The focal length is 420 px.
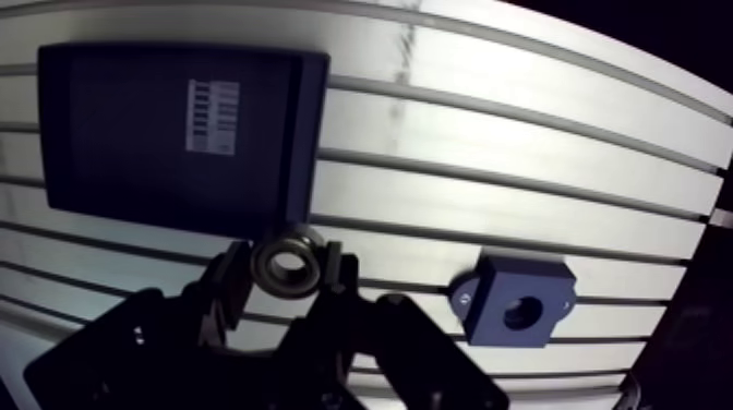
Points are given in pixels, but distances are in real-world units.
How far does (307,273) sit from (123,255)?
0.23m

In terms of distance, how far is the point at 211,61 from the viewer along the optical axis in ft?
0.80

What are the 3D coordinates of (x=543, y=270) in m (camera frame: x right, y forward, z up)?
(0.144, 0.307, -0.043)

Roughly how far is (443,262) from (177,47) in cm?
24.4

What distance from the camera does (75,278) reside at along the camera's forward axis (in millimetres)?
325

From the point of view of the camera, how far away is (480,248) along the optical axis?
315mm

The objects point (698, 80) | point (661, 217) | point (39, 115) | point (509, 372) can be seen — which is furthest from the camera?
point (509, 372)

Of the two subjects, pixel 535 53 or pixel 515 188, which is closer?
pixel 535 53

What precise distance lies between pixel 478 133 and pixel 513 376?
0.851 ft

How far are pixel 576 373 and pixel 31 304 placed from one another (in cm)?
60.6

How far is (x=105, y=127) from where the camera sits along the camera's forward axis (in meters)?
0.26

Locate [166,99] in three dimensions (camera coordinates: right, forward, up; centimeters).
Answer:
(-13.3, 25.5, 8.0)

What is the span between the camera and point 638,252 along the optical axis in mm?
330

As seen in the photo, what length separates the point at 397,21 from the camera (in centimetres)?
24.9

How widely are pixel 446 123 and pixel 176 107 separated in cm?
18.4

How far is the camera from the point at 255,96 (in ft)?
0.84

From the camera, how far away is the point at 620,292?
34.1 centimetres

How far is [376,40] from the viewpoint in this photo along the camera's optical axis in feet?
0.81

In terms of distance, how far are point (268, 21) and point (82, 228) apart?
234mm

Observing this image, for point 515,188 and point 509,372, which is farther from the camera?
point 509,372

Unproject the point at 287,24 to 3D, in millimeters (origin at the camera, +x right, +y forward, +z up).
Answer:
(-47, 243, 122)

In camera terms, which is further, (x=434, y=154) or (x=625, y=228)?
(x=625, y=228)

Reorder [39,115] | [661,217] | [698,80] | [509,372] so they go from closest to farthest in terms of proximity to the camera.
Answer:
[39,115]
[698,80]
[661,217]
[509,372]
